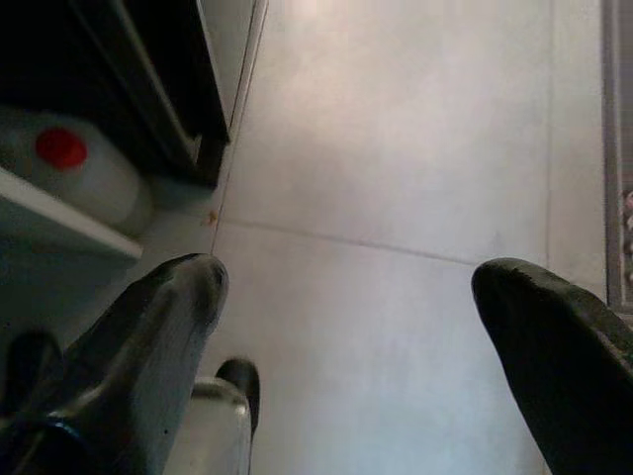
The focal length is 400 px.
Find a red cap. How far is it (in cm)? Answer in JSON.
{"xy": [74, 163], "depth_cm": 44.2}
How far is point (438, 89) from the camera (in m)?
0.722
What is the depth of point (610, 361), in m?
0.061
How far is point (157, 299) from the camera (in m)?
0.072
